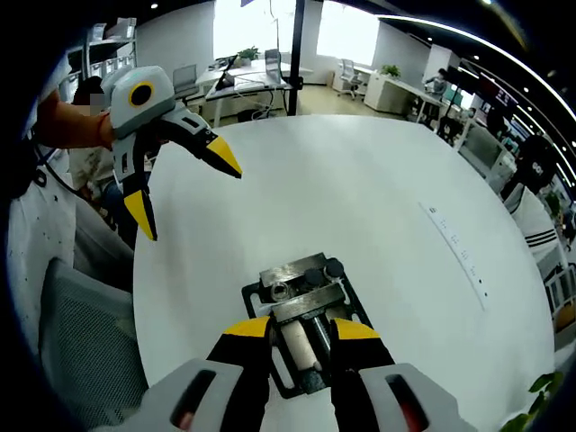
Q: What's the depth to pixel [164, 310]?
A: 20.0 cm
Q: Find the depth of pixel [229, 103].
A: 203.5 cm
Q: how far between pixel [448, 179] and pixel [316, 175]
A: 45.8 cm
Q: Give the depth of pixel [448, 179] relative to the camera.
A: 45.5 cm
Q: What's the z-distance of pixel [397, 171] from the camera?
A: 42.9 cm
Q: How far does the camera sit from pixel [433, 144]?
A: 61.7 cm
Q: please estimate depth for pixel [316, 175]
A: 38.1 cm
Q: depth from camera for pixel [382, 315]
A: 22.4 cm
